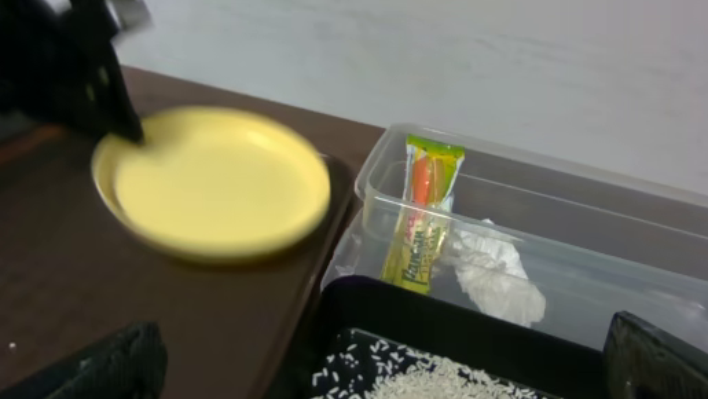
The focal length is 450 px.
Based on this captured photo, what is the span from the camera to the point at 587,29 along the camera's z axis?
489 millimetres

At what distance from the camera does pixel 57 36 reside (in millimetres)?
306

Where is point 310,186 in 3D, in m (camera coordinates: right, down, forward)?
(-0.041, -0.012, 0.422)

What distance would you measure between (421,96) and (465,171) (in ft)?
0.68

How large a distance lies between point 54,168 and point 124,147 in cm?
10.5

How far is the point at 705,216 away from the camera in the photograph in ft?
1.14

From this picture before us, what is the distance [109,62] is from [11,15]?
58 millimetres

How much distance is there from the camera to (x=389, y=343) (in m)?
0.30

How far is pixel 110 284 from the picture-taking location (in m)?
0.32

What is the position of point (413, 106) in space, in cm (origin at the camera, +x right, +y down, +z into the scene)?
(7.9, -12.3, 58.8)

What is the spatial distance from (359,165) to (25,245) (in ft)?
1.02

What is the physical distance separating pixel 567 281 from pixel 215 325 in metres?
0.25

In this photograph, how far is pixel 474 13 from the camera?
0.51 meters

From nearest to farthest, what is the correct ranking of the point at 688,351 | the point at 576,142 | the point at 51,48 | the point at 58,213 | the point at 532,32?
1. the point at 688,351
2. the point at 51,48
3. the point at 58,213
4. the point at 532,32
5. the point at 576,142

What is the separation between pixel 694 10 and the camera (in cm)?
45.3

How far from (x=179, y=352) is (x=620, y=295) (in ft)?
1.03

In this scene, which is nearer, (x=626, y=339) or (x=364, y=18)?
(x=626, y=339)

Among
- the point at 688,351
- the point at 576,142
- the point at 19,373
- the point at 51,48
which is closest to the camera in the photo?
the point at 688,351

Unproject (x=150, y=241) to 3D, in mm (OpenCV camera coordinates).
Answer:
(-152, 31, 341)

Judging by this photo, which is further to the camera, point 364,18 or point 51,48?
point 364,18

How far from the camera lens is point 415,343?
29.7 cm

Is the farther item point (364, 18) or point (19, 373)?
point (364, 18)

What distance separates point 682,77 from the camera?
1.589 feet
